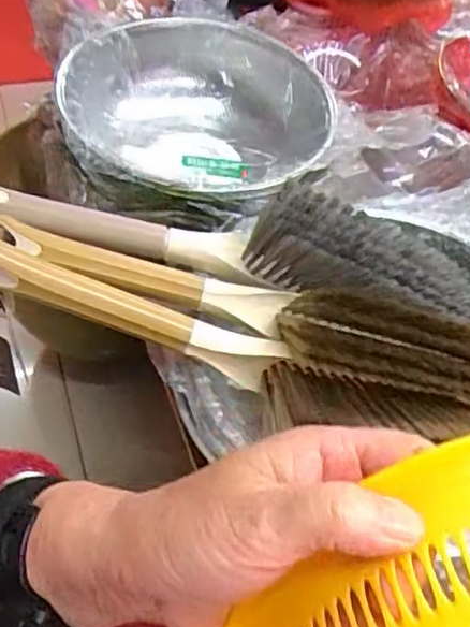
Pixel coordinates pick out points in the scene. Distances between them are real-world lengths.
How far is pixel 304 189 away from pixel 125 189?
0.16 meters

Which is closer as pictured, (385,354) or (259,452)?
(259,452)

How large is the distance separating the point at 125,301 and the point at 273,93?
14.04 inches

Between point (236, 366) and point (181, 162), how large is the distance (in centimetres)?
30.5

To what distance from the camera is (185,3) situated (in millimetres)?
708

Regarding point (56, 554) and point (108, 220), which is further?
point (108, 220)

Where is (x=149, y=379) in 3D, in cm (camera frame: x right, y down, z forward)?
(-14.2, 11.0, 113.8)

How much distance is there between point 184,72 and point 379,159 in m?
0.24

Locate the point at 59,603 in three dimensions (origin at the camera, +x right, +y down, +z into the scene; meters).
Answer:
(-0.070, 0.116, 0.275)

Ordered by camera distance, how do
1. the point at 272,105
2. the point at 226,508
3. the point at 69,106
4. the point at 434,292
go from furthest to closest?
the point at 272,105
the point at 69,106
the point at 434,292
the point at 226,508

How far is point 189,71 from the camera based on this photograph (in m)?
0.70

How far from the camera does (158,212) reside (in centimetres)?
55.8

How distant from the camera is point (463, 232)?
1.895 ft

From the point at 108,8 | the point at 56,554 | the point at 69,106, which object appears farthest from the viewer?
the point at 108,8

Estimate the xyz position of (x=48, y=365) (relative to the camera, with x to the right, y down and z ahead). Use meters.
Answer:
(-0.325, 0.091, 1.200)

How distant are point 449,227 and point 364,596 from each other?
0.42 meters

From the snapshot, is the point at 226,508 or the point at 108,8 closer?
the point at 226,508

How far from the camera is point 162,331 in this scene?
446 mm

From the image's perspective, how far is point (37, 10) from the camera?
2.624ft

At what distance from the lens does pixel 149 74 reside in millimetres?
689

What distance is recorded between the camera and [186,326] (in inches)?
17.68

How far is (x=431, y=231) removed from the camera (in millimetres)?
567

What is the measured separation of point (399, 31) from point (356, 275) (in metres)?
0.68
